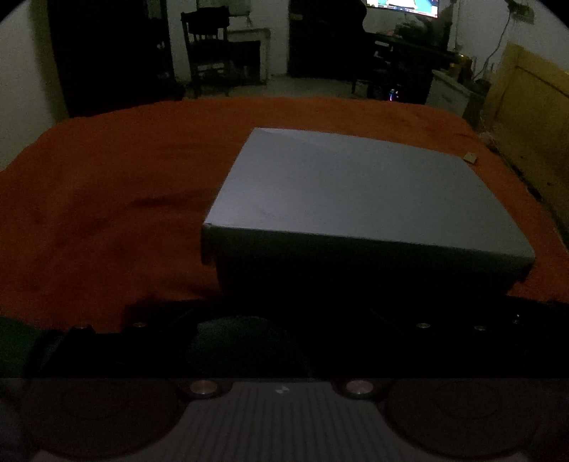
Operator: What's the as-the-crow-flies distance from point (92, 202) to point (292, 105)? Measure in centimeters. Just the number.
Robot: 65.5
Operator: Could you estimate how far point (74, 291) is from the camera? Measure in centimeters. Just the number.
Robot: 28.3
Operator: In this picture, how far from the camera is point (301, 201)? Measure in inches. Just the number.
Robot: 8.4
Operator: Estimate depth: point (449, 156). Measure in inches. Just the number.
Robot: 13.3
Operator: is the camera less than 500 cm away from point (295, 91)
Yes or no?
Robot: yes
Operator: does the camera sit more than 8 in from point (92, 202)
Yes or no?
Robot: yes
